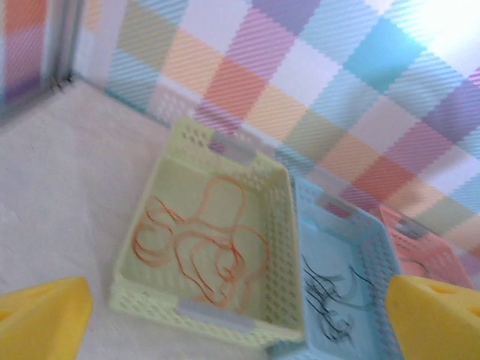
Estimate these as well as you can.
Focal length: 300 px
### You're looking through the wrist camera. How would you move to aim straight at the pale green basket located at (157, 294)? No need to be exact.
For the TCP to aim directly at the pale green basket, the required in-plane correction is 71 millimetres left and 138 millimetres down.

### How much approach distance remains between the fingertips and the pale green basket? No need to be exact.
The gripper's remaining advance to be level with the pale green basket is 127 millimetres.

